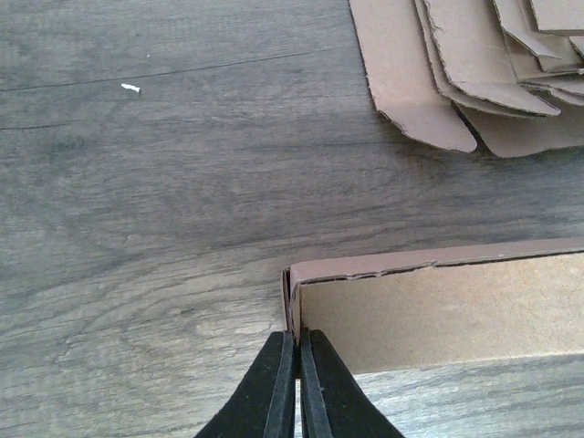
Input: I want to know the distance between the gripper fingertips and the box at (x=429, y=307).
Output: about 3.9 centimeters
